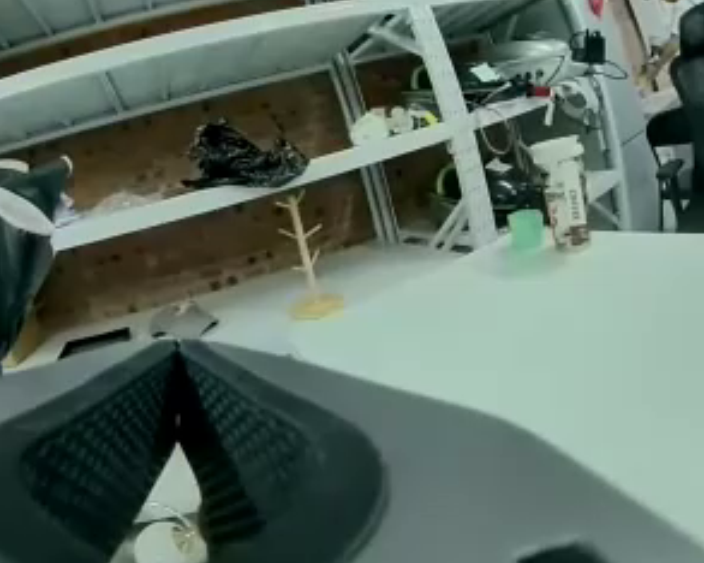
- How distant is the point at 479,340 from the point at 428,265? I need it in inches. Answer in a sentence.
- A string stretched from the point at 428,265 to the point at 479,340 would measure 31.1 in.
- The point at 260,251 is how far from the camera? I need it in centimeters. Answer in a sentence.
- The camera is separated from the point at 260,251 by 158.7 cm.
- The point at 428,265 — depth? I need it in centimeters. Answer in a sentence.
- From the lens, the point at 428,265 is about 131.9 cm away.
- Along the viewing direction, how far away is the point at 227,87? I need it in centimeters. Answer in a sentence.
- From where the picture was taken, the point at 227,87 is about 131.7 cm away.
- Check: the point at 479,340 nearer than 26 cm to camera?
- no
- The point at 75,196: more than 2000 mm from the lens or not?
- no
